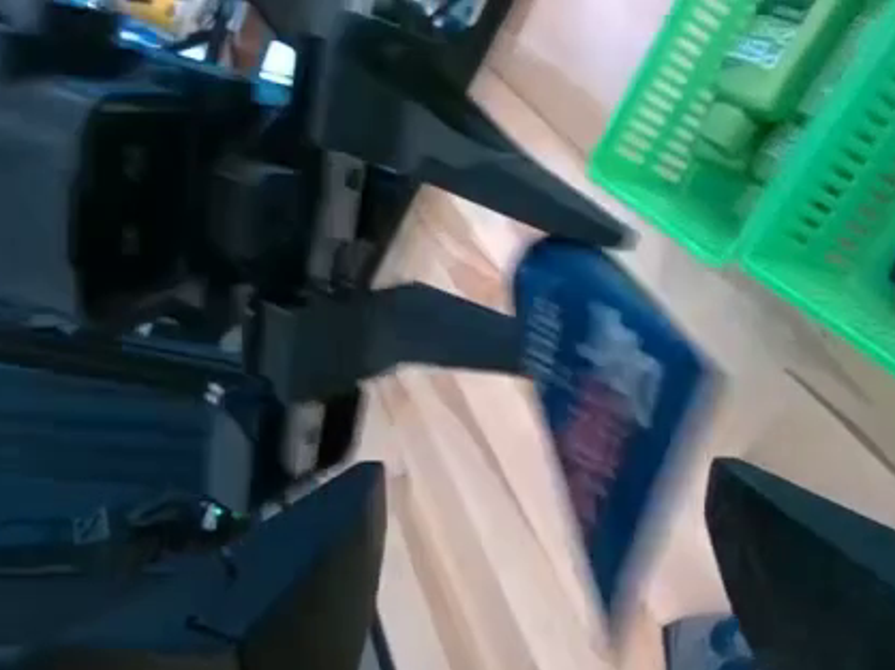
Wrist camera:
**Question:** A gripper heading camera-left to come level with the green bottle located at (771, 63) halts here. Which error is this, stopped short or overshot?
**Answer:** overshot

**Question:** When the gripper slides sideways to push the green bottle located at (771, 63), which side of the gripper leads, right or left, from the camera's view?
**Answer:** right

